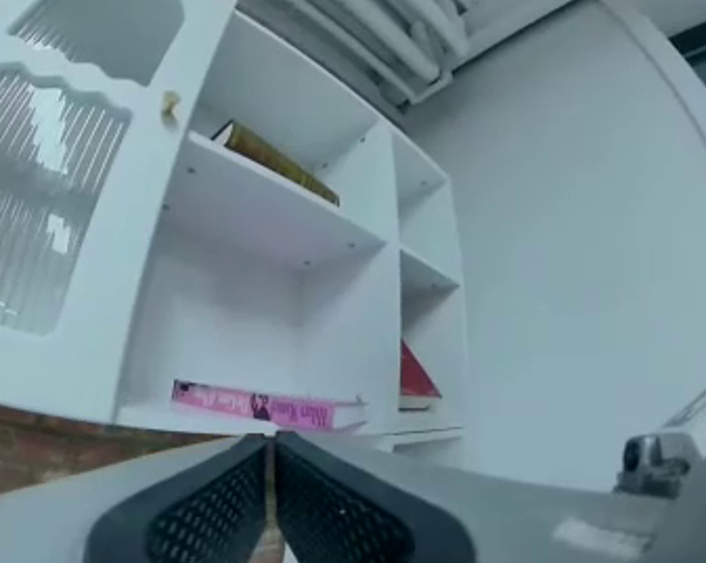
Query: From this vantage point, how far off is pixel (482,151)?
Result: 122.3 cm
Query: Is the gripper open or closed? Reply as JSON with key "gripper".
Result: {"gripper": "closed"}
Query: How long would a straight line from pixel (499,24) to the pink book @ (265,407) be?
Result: 165.3 cm
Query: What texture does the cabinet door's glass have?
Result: Vertical ribs
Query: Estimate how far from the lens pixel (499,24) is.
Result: 112.5 cm
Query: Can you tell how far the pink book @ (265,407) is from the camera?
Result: 34.6 cm
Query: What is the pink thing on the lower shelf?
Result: It is a book lying flat with its spine facing out.
